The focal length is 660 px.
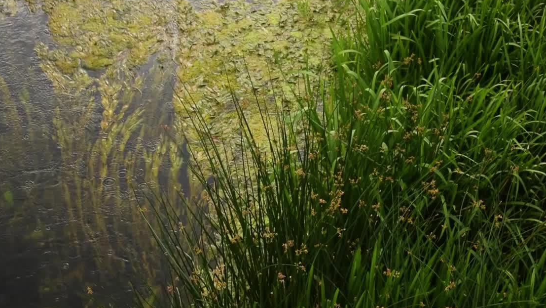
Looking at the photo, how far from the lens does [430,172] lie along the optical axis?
85.4 inches

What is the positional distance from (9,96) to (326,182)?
5.23 feet

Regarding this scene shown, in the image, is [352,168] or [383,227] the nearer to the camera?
[383,227]

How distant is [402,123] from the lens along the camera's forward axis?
2.25 m

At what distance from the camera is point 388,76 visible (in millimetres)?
2340

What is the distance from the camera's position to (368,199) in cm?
194

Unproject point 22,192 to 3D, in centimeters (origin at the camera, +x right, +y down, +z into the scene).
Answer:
(-96, 15, 254)

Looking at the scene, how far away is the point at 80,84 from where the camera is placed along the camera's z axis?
298 cm

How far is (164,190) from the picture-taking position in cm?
256

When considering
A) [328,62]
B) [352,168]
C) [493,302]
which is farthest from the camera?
[328,62]

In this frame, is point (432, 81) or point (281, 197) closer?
point (281, 197)

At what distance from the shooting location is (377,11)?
2790 mm

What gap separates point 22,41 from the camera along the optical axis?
3151 millimetres

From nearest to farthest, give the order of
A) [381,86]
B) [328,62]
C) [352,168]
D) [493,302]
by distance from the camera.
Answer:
[493,302], [352,168], [381,86], [328,62]

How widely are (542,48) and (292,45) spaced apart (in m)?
1.14

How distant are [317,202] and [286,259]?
198mm

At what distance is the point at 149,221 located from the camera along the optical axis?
95.9 inches

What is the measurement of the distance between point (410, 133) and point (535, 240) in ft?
1.63

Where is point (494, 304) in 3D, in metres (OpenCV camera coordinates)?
(0.48, 0.33, 1.45)

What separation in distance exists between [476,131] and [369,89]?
1.29 feet

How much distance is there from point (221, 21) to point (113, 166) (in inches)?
42.8

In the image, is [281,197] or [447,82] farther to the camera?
[447,82]

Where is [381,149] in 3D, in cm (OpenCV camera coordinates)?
(34, -1, 210)
